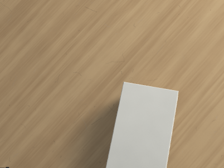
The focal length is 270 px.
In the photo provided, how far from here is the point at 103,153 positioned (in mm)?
281

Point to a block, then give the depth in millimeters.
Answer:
(138,153), 229 millimeters

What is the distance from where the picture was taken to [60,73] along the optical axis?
31.0 cm

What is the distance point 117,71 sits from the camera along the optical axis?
295mm

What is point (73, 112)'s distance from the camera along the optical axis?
29.7cm

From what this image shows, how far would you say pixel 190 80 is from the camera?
276mm

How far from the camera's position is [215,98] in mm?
267

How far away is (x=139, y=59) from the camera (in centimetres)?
29.3
